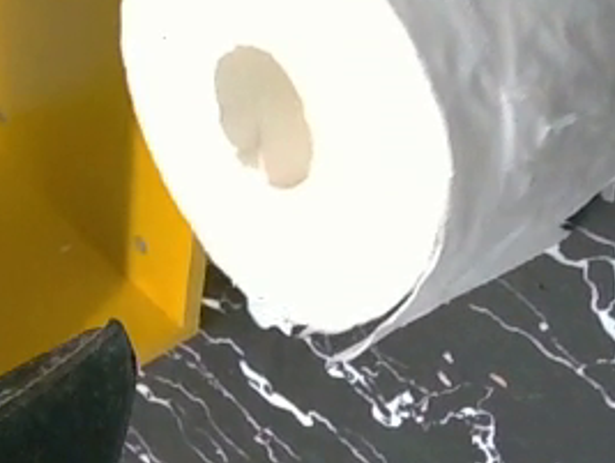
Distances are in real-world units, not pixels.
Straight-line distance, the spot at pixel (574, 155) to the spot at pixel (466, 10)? ~5.2 centimeters
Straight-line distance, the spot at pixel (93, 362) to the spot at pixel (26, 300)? ~35.5 centimeters
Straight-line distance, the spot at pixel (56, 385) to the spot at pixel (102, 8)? ~31.7 centimeters
